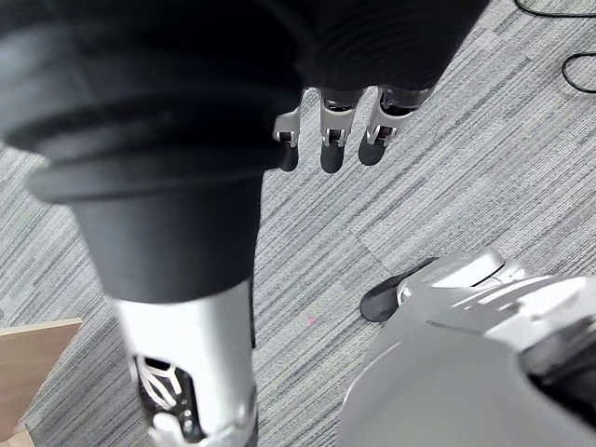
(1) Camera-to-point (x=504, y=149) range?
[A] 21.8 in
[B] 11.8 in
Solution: A
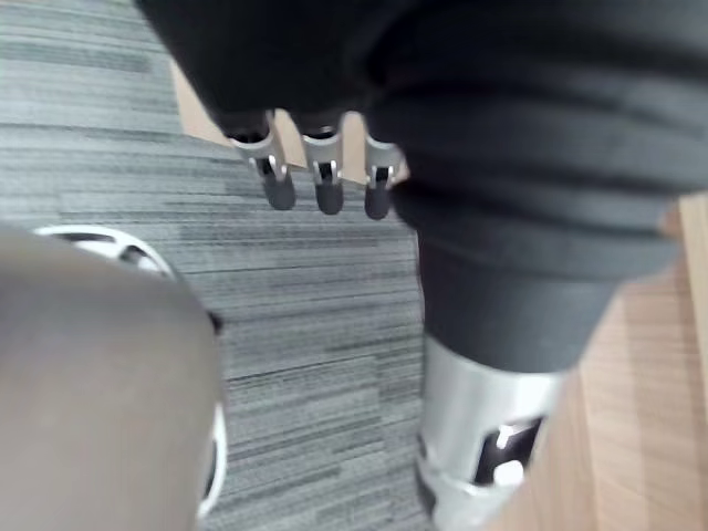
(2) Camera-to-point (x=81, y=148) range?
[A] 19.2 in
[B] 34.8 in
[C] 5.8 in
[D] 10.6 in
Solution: A
